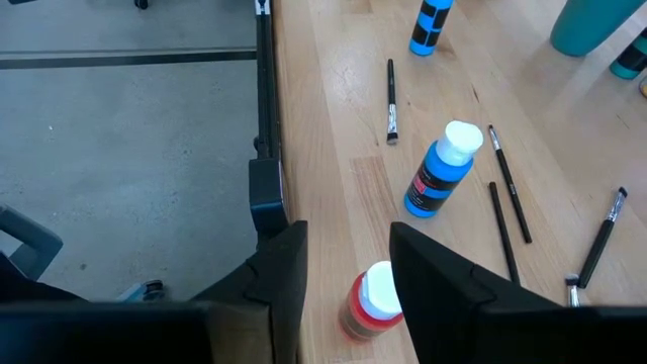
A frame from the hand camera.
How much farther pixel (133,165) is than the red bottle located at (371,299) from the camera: 1.153m.
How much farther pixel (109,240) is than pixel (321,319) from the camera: 0.895m.
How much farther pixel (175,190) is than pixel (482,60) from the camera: 0.829m.
